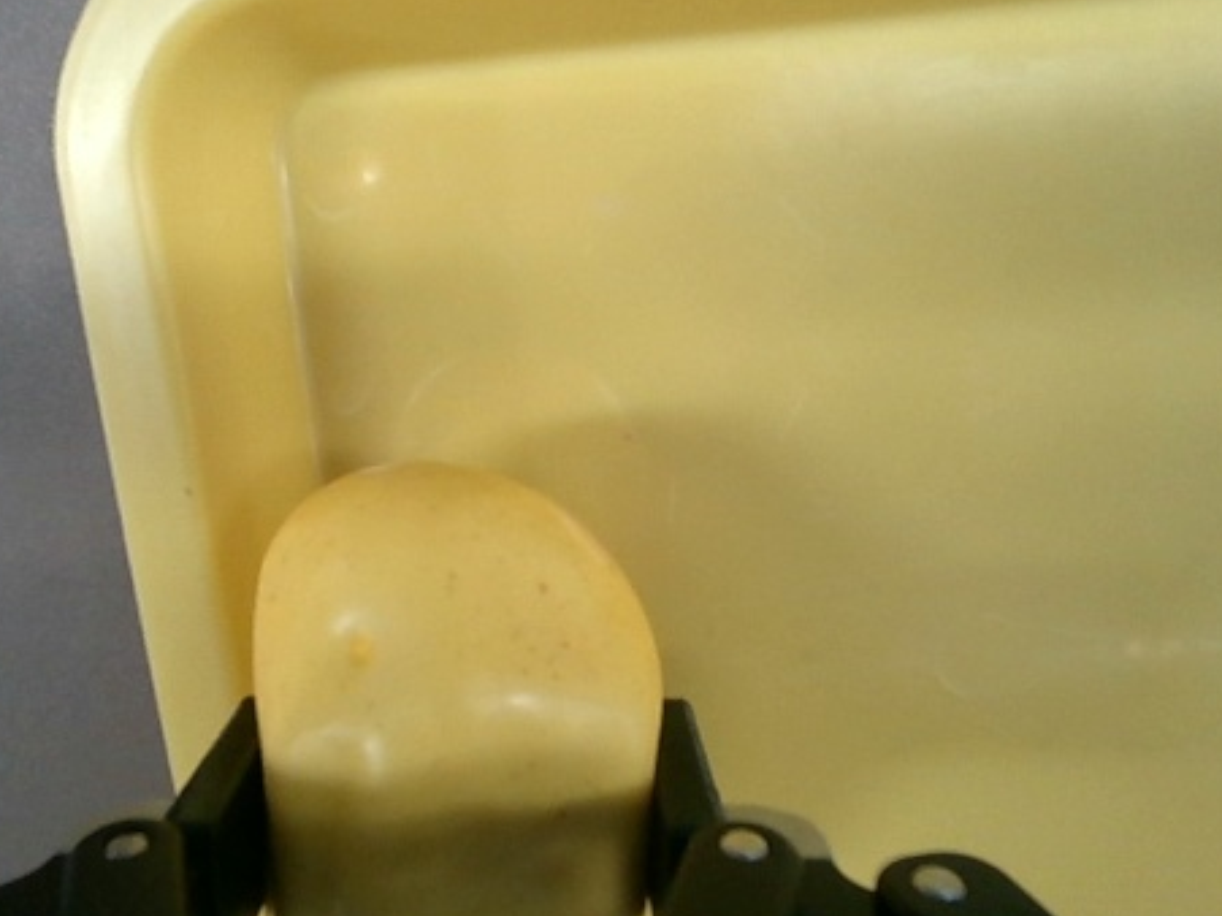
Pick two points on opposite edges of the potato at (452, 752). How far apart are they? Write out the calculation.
Physical size ≈ 4.8 cm
Edge pixels: (261, 752), (657, 752)
Apparent size = 657 − 261 = 396 px
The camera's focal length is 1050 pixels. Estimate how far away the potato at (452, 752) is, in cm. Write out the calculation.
Distance = focal length × physical size ÷ apparent size = 1050 × 4.8 ÷ 396 = 12.7 cm
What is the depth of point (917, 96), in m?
0.17
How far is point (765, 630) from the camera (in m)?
0.20
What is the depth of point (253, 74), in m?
0.17
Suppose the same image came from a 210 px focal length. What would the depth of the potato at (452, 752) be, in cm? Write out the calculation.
Distance = focal length × physical size ÷ apparent size = 210 × 4.8 ÷ 396 = 2.5 cm
